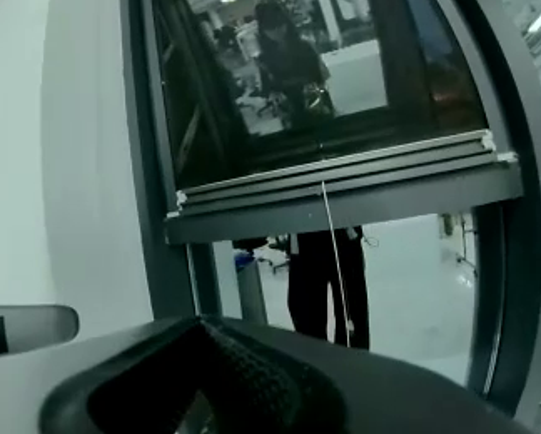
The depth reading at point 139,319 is 443 mm.
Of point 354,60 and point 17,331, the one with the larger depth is point 354,60.
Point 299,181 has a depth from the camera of 487 mm.
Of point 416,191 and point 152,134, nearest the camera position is point 416,191.
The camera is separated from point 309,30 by 482 mm.
